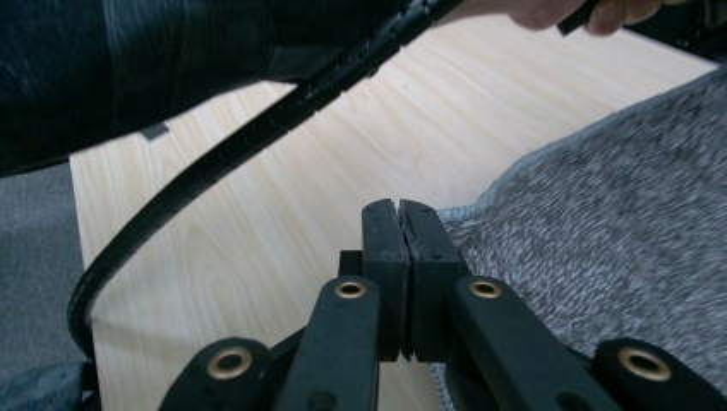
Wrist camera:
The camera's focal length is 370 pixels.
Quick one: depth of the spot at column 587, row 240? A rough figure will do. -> Approx. 22 centimeters
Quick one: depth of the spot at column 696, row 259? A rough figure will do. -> Approx. 21 centimeters
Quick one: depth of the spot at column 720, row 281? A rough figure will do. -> Approx. 21 centimeters
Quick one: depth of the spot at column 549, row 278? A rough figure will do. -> Approx. 21 centimeters
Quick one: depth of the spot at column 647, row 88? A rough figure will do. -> Approx. 35 centimeters
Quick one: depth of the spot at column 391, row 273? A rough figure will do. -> Approx. 8 centimeters
